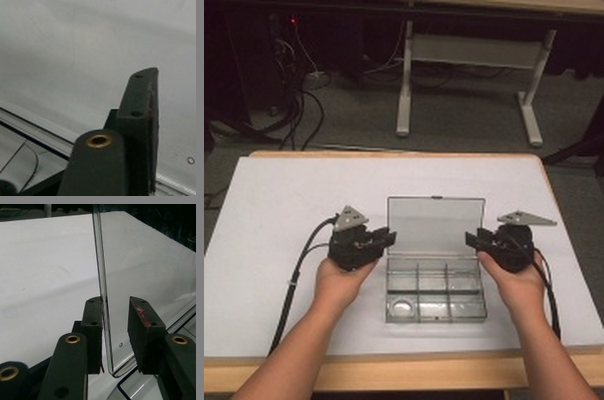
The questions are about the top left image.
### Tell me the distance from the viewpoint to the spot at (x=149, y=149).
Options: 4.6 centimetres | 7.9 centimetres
7.9 centimetres

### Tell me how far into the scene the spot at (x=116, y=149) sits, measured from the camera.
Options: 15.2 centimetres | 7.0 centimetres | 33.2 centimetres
7.0 centimetres

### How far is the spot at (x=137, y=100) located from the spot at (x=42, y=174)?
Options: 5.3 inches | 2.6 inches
5.3 inches

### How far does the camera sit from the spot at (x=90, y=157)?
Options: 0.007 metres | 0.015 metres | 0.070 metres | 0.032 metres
0.070 metres

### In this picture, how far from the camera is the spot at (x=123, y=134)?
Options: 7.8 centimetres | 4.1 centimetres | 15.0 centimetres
7.8 centimetres

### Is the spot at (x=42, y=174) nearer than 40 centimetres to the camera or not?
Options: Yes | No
Yes

